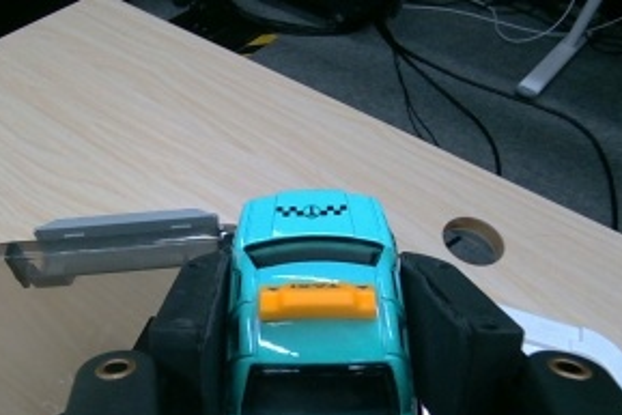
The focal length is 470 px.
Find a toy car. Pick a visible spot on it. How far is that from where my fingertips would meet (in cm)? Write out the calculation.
Where the fingertips would meet: at (311, 285), depth ≈ 11.2 cm
Toy car: at (315, 345), depth ≈ 8.2 cm
Forward = object depth − fingertip depth = 8.2 − 11.2 = -3.0 cm
Right of the fingertips ≈ -0.2 cm
Down from the fingertips ≈ 0.9 cm
Total distance = √(forward² + right² + down²) = √((-3.0)² + (-0.2)² + 0.9²) = 3.1 cm
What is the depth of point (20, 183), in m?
0.405
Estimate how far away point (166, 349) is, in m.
0.070
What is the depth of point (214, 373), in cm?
7.9
